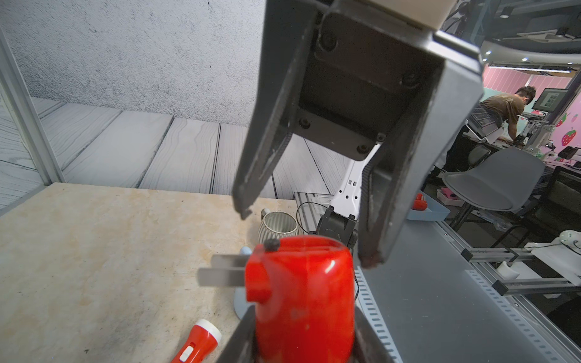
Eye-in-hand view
(1) Give me the difference in range between point column 188, row 43 and the red flashlight at pixel column 196, row 347, the first being farther.
Solution: 259 millimeters
(2) How far from the camera would you say point column 126, row 258 is?
Solution: 439 millimeters
(3) Less than 200 millimeters between the lens and point column 58, row 72?
Solution: no
(4) Length of the straight line joining point column 58, row 72 and the red flashlight at pixel column 196, row 347?
Solution: 674 millimeters
